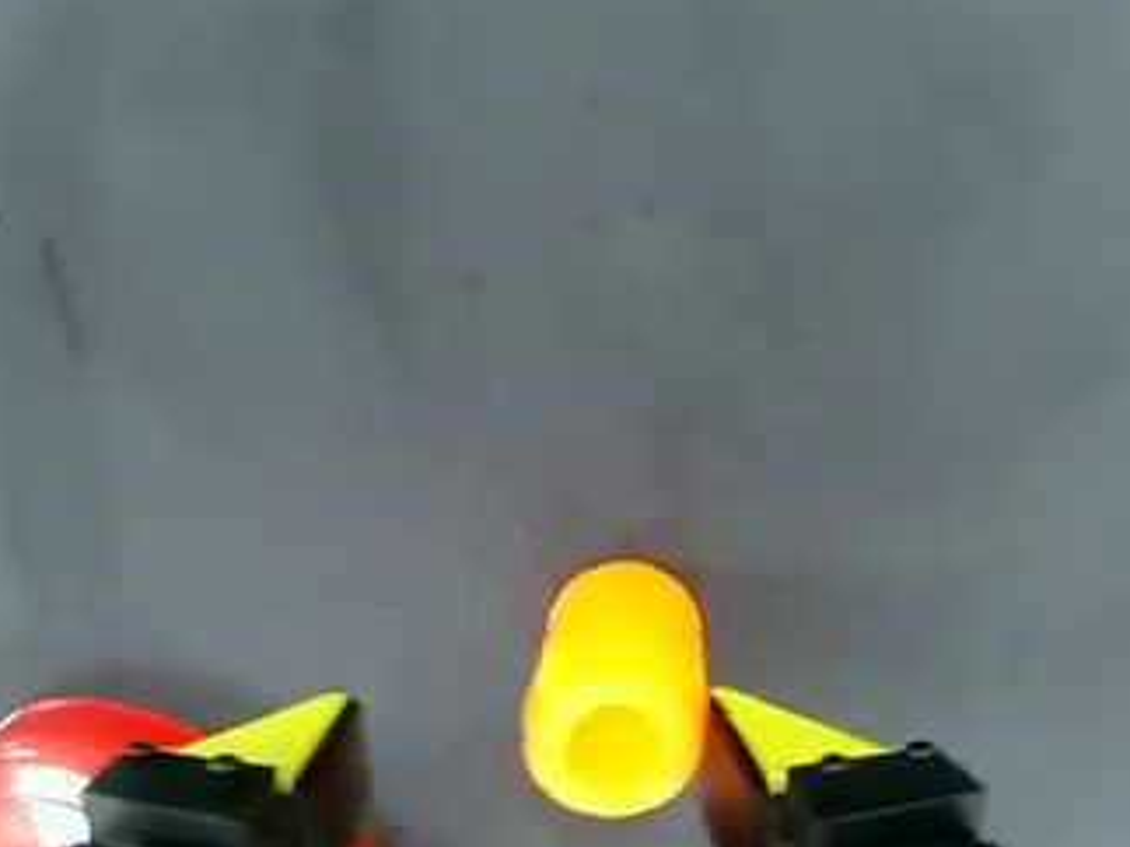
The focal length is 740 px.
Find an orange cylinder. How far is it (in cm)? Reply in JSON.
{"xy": [617, 691], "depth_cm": 10.4}
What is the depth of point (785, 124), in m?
0.146
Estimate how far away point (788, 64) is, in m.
0.144
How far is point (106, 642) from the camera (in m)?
0.163
